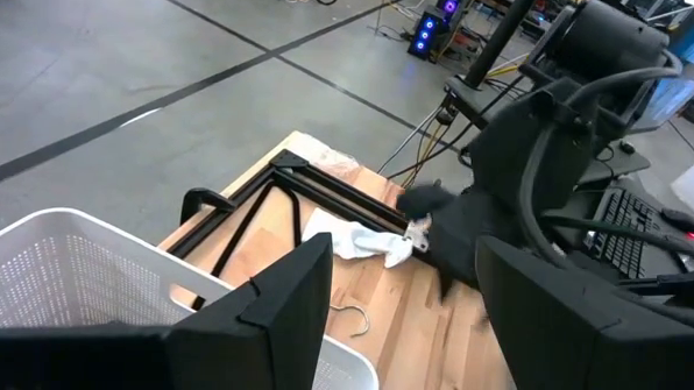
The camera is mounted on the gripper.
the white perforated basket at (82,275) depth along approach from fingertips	24 centimeters
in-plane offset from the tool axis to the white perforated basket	left by 32 centimeters, then down by 17 centimeters
